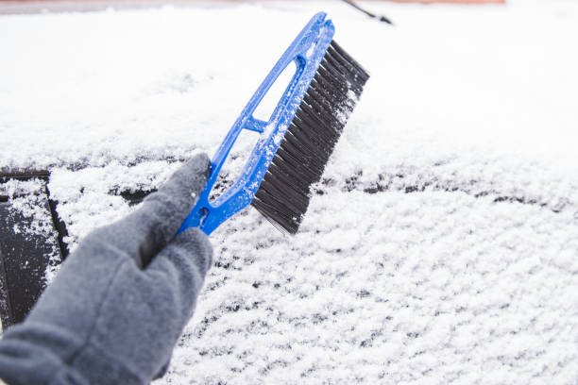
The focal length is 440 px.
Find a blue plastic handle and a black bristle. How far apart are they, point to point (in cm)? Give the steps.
Blue plastic handle: at (268, 129), depth ≈ 41.2 cm
Black bristle: at (310, 140), depth ≈ 44.1 cm
Difference in the image plane ≈ 4.1 cm
Depth difference = 44.1 - 41.2 = 2.9 cm
Total distance = sqrt(difference in the image plane^2 + depth difference^2) = sqrt(4.1^2 + 2.9^2) = 5.0 cm
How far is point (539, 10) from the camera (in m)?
0.625
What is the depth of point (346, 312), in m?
0.444
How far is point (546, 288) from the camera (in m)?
0.456
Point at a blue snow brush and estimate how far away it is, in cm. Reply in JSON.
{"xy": [288, 135], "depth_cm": 43.0}
